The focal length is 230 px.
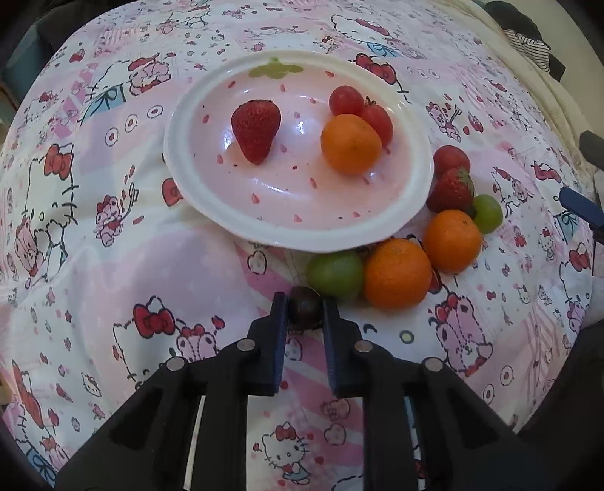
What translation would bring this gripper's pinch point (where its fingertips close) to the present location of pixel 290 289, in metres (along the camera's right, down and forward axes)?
(-0.007, -0.008, 0.000)

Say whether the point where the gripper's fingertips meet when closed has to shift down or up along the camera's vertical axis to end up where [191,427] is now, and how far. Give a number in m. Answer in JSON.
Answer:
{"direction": "down", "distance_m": 0.025}

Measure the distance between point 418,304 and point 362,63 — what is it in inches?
9.36

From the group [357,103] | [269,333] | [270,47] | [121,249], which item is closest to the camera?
[269,333]

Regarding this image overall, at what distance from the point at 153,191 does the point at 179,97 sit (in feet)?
0.255

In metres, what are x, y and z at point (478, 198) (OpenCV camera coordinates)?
(0.146, -0.036, 0.151)

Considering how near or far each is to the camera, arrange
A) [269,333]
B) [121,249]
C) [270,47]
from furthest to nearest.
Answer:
[270,47] → [121,249] → [269,333]

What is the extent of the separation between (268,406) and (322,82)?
0.258 m

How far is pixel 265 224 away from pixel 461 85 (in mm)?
327

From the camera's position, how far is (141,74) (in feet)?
0.458

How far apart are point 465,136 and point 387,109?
10.5 cm

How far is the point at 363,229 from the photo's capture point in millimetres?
128

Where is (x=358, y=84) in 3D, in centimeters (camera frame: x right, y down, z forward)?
(5.2, -15.1, 18.1)

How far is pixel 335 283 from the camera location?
0.116 meters

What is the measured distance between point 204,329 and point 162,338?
0.026 m

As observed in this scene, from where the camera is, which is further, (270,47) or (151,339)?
(270,47)

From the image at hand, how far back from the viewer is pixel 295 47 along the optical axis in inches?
7.36

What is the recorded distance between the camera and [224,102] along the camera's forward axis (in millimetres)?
160

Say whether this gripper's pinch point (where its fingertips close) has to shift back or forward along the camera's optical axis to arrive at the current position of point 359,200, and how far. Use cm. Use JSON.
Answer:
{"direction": "forward", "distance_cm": 2.5}

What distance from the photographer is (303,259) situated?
13.2 centimetres

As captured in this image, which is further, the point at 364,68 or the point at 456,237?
the point at 364,68

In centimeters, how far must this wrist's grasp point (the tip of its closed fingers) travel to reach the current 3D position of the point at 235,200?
7.4

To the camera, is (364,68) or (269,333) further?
(364,68)

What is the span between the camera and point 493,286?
5.40 inches

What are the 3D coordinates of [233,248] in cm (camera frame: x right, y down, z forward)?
(-3.9, 0.3, 12.5)

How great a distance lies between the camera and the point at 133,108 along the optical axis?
0.134 meters

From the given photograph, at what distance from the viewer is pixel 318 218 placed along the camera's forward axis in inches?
5.61
